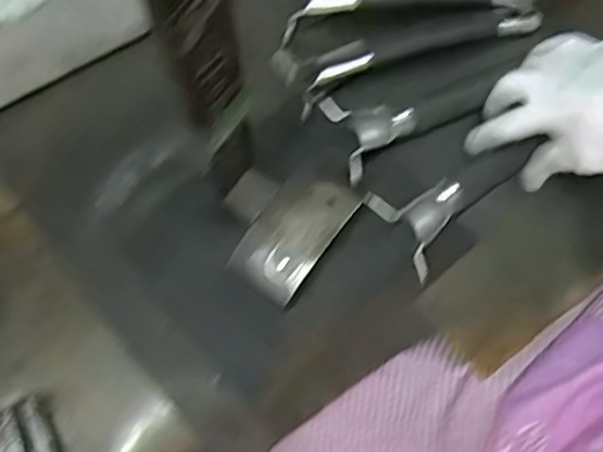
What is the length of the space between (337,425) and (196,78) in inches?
12.93

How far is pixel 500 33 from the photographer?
52.3 centimetres

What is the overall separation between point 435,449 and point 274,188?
23.5cm

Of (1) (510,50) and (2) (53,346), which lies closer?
(2) (53,346)

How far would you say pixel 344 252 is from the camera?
484 millimetres

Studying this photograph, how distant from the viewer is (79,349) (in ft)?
1.55

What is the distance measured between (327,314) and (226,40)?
242 millimetres

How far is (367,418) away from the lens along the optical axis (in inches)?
20.10

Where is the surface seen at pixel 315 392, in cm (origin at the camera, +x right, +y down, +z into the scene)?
(1.0, 12.1, 47.1)

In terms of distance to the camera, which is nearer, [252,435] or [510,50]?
[252,435]

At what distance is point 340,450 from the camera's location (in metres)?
0.52

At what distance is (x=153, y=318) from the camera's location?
18.92 inches

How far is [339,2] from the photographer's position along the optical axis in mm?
524

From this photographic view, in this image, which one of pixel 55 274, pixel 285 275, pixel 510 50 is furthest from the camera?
pixel 510 50

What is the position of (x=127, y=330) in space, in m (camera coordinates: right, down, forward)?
(-0.128, 0.077, 0.476)

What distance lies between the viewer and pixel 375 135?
0.49 metres

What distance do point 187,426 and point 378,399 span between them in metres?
0.15

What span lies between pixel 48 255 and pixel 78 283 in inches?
1.18

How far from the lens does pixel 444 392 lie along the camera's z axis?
488 millimetres

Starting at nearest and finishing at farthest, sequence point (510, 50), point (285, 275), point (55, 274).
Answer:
point (285, 275) → point (55, 274) → point (510, 50)

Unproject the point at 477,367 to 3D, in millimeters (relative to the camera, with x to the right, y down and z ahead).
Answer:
(129, 104, 479)

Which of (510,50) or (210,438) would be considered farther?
(510,50)
